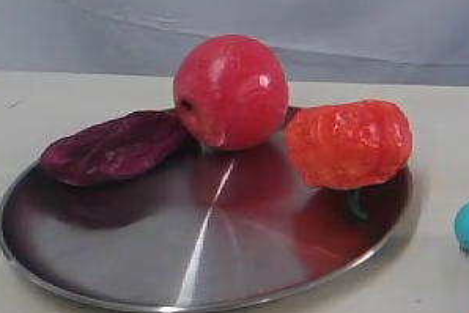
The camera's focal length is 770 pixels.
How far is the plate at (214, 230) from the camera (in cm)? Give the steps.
Actual size ≈ 24.4 cm
Opposite edges: (4, 252), (410, 204)
Apparent size = sqrt((410 - 4)^2 + (252 - 204)^2) = 409 px
Distance from the camera = focal length * actual size / apparent size = 770 * 24.4 / 409 = 45.9 cm
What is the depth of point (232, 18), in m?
1.04
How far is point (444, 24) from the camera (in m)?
1.02
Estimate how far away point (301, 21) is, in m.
1.04
